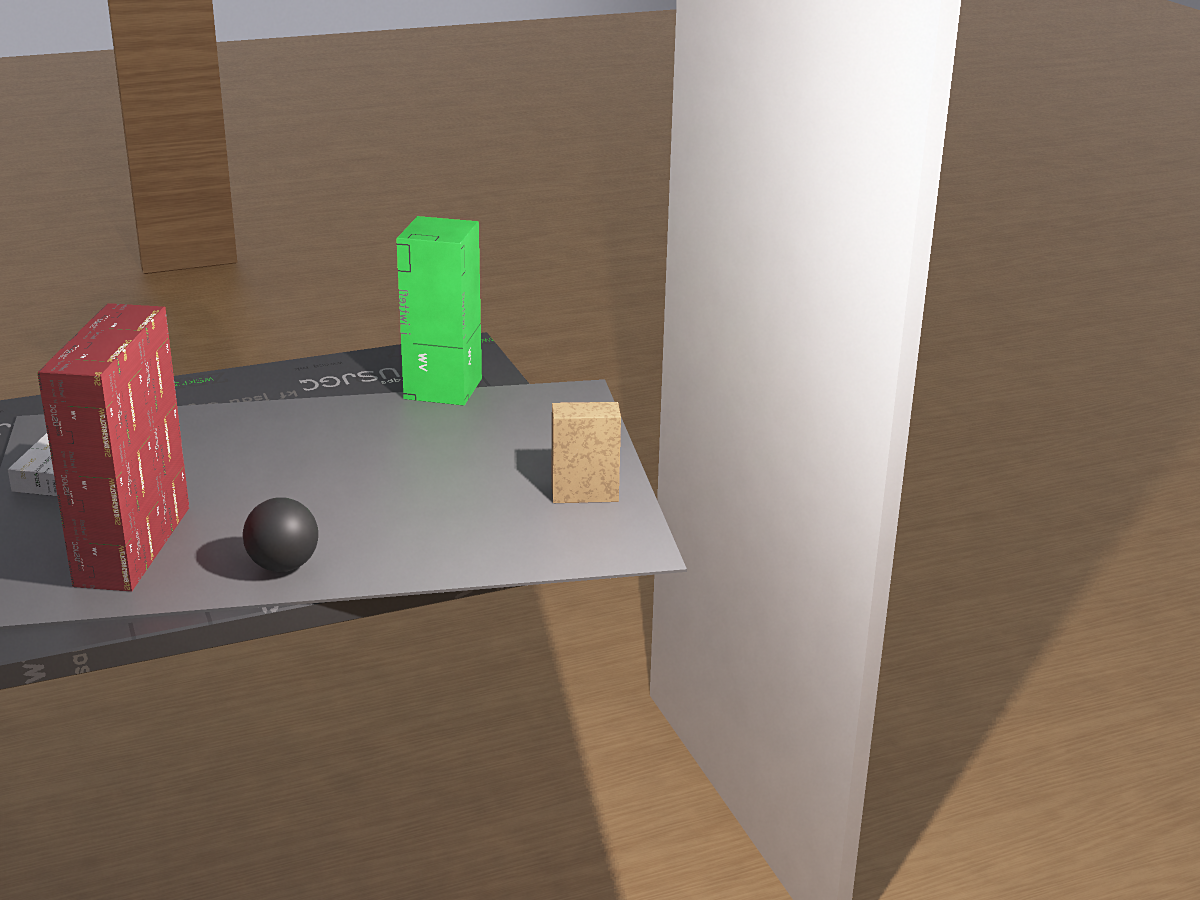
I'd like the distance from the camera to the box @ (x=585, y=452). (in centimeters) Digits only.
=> 151
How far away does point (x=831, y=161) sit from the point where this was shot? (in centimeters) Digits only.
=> 155
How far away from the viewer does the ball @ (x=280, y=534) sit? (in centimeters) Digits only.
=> 138
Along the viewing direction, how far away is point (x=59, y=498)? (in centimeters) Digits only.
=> 135
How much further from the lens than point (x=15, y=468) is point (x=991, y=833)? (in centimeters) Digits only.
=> 51
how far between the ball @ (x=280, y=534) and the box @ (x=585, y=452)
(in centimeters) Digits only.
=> 31
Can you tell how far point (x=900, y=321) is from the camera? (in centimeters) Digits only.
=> 148
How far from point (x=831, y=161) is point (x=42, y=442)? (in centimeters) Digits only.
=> 83
